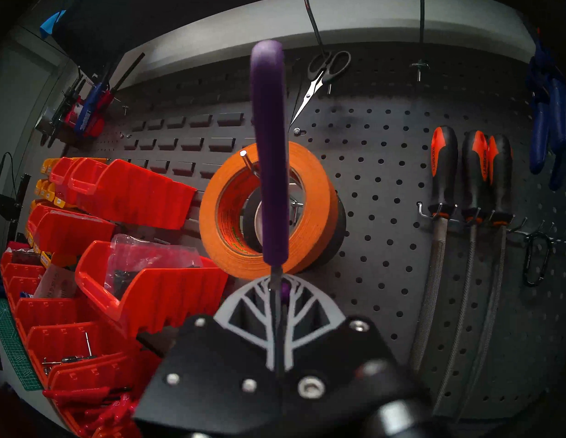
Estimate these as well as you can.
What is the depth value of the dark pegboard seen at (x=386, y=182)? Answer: The dark pegboard seen at (x=386, y=182) appears at a camera distance of 27.0 centimeters.
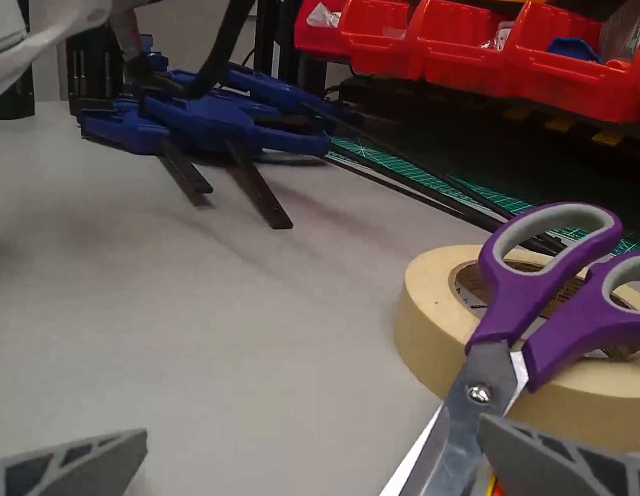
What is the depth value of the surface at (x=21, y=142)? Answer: The surface at (x=21, y=142) appears at a camera distance of 44.0 centimeters.
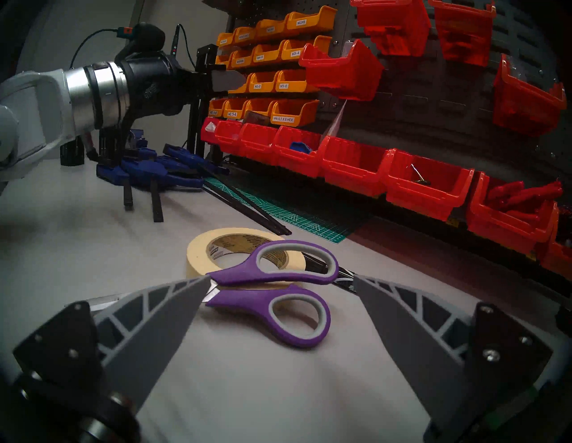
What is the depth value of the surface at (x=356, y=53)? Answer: The surface at (x=356, y=53) appears at a camera distance of 31.0 centimeters.
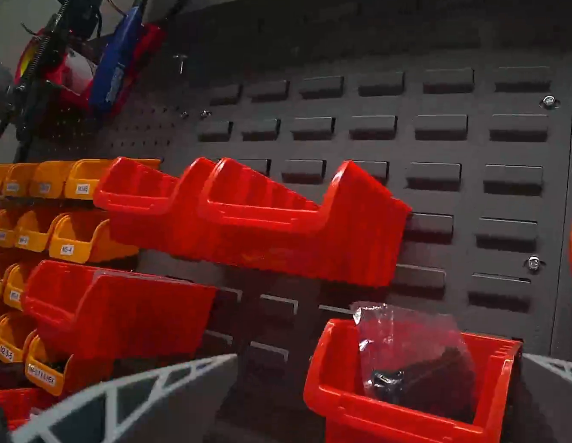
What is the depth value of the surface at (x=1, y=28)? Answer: The surface at (x=1, y=28) appears at a camera distance of 154.8 centimeters.
